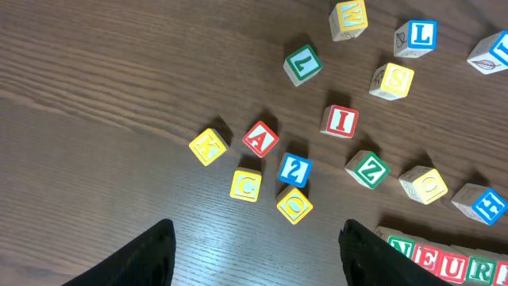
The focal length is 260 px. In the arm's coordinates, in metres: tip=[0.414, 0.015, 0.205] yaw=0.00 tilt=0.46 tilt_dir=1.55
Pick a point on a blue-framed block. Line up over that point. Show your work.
Blue-framed block: at (290, 179)
Where the gripper would land: (252, 176)
Gap right in the picture ≈ 0.040 m
Gap up in the picture ≈ -0.002 m
Picture right, in the arm's axes = (cos(yaw), sin(yaw)) = (cos(0.00), sin(0.00)) = (1.000, 0.000)
Picture up, in the arm's axes = (-sin(yaw), cos(yaw)) = (0.000, 1.000)
Move = gap right * picture right + gap up * picture up = 0.040 * (1.000, 0.000) + (-0.002) * (0.000, 1.000) = (0.040, -0.002) m
New position = tip + move = (0.414, 0.015) + (0.040, -0.002) = (0.454, 0.013) m
Distance to move = sqrt(0.040^2 + (-0.002)^2) = 0.040 m
Lined up already (within 0.02 m)? 0.040 >= 0.02, so no
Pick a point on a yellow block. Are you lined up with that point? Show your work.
Yellow block: at (246, 185)
Where the gripper would land: (252, 176)
Gap right in the picture ≈ -0.007 m
Gap up in the picture ≈ -0.010 m
Picture right, in the arm's axes = (cos(yaw), sin(yaw)) = (cos(0.00), sin(0.00)) = (1.000, 0.000)
Picture up, in the arm's axes = (-sin(yaw), cos(yaw)) = (0.000, 1.000)
Move = gap right * picture right + gap up * picture up = -0.007 * (1.000, 0.000) + (-0.010) * (0.000, 1.000) = (-0.007, -0.010) m
New position = tip + move = (0.414, 0.015) + (-0.007, -0.010) = (0.407, 0.005) m
Distance to move = sqrt((-0.007)^2 + (-0.010)^2) = 0.012 m
Lined up (within 0.02 m)? 0.012 < 0.02, so yes
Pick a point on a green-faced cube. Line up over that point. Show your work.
Green-faced cube: at (302, 66)
Where the gripper would land: (252, 176)
Gap right in the picture ≈ 0.052 m
Gap up in the picture ≈ 0.118 m
Picture right, in the arm's axes = (cos(yaw), sin(yaw)) = (cos(0.00), sin(0.00)) = (1.000, 0.000)
Picture up, in the arm's axes = (-sin(yaw), cos(yaw)) = (0.000, 1.000)
Move = gap right * picture right + gap up * picture up = 0.052 * (1.000, 0.000) + 0.118 * (0.000, 1.000) = (0.052, 0.118) m
New position = tip + move = (0.414, 0.015) + (0.052, 0.118) = (0.466, 0.133) m
Distance to move = sqrt(0.052^2 + 0.118^2) = 0.129 m
Lined up already (within 0.02 m)? 0.129 >= 0.02, so no
